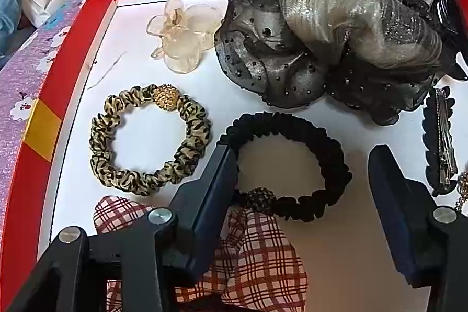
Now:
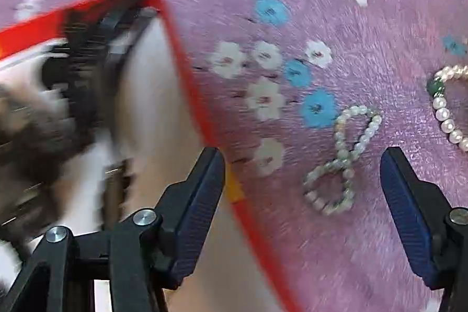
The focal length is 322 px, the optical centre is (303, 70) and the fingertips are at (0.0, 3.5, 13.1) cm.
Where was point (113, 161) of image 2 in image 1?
[435, 87]
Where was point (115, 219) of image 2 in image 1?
[445, 127]
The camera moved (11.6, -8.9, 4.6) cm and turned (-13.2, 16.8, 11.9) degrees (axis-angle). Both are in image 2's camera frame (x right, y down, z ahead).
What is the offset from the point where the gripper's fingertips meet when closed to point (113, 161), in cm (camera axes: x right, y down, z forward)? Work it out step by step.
Same point in image 1: (435, 87)
Lens distortion: too large to triangulate
Depth by eye ≈ 14.3 cm
Right of the camera ≈ -10.0 cm
Down from the camera ≈ 4.8 cm
Offset = (right, down, depth) − fingertips = (-10.0, 4.8, 14.3) − (0.0, 3.5, 13.1) = (-10.0, 1.3, 1.2) cm
Between the fingers? no
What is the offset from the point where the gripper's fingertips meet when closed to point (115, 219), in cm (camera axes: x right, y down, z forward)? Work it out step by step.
Same point in image 1: (445, 127)
Lens distortion: too large to triangulate
Depth by eye ≈ 12.4 cm
Right of the camera ≈ -9.1 cm
Down from the camera ≈ 7.2 cm
Offset = (right, down, depth) − fingertips = (-9.1, 7.2, 12.4) − (0.0, 3.5, 13.1) = (-9.1, 3.7, -0.7) cm
Between the fingers? no
